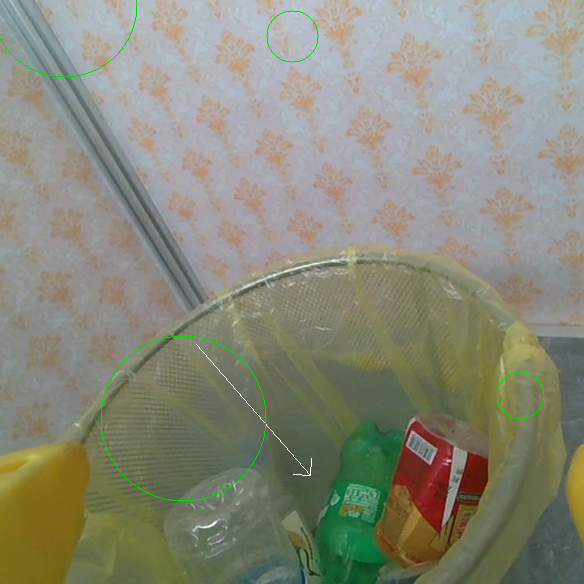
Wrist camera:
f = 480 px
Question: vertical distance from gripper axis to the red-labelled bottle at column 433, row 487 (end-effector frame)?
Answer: Down by 17.0 centimetres

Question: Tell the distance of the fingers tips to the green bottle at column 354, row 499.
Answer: 29.8 centimetres

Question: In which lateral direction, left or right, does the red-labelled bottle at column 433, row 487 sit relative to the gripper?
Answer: Right

